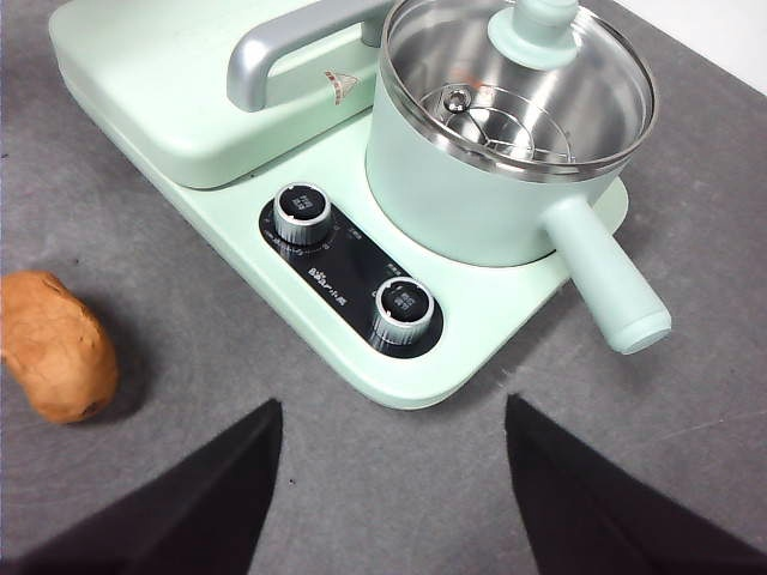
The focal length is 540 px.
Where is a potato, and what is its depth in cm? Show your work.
Pixel: (56, 346)
Edges: (9, 274), (95, 411)
Apparent size = sqrt((95 - 9)^2 + (411 - 274)^2) = 162 px
True size ≈ 9.0 cm
Distance from the camera = focal length * true size / apparent size = 540 * 9.0 / 162 = 30.0 cm
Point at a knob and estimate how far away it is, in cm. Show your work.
Pixel: (302, 204)
Edges: (302, 183), (302, 244)
Apparent size = 244 - 183 = 61 px
True size ≈ 3.7 cm
Distance from the camera = focal length * true size / apparent size = 540 * 3.7 / 61 = 32.8 cm
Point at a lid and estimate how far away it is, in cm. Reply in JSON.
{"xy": [568, 120], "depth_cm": 36.0}
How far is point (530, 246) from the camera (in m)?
0.325
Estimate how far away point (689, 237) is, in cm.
46.5
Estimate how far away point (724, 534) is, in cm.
7.0
